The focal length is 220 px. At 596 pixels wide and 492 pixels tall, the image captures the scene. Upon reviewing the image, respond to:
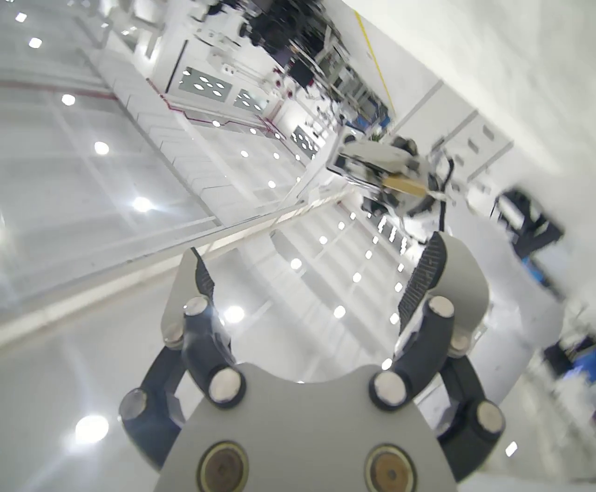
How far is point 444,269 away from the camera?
0.275ft

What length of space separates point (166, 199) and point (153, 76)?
2752mm

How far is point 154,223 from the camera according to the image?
3.072m

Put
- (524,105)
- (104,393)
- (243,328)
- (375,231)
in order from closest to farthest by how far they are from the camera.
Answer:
(524,105) < (104,393) < (243,328) < (375,231)

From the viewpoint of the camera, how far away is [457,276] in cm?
8.2

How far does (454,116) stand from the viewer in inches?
73.18

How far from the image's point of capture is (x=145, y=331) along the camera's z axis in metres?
2.446

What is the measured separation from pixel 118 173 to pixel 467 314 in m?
4.224

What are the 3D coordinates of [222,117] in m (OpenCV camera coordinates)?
(-2.013, -2.981, 5.566)

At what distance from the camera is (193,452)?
0.149ft

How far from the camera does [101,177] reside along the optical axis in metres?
2.941

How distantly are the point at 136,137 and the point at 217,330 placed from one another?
4863mm

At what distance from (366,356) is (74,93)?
22.133 ft

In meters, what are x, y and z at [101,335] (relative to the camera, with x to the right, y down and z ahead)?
(-2.128, 1.078, 2.186)

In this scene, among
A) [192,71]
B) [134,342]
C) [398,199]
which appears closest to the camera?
[398,199]

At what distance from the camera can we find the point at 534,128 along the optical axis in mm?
335

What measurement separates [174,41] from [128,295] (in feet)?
14.337

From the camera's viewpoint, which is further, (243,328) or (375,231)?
(375,231)

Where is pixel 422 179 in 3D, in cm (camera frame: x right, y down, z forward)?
(12.9, -5.8, 23.5)

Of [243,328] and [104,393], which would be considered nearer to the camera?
[104,393]

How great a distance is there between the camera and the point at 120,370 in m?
2.117

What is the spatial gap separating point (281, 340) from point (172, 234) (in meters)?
2.254

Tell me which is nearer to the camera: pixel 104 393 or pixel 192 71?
pixel 104 393
